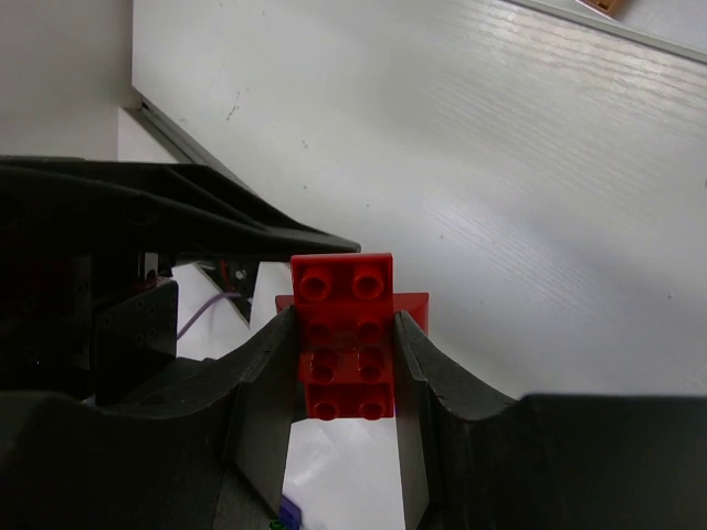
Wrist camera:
From this vantage point, how far off is point (591, 63)? A rough figure will do. Tell me briefly.
About 23 cm from the camera.
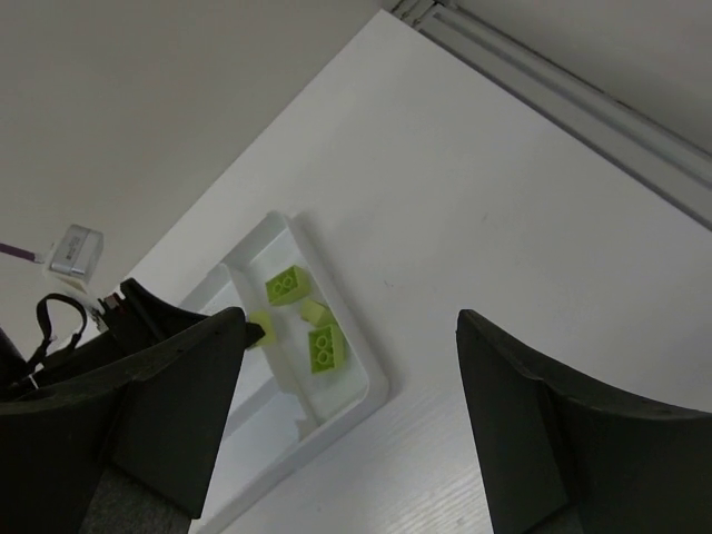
From this vantage point, how far off is the tray @ (373, 389)? A rough figure will do. Tell me briefly.
About 40 cm from the camera.
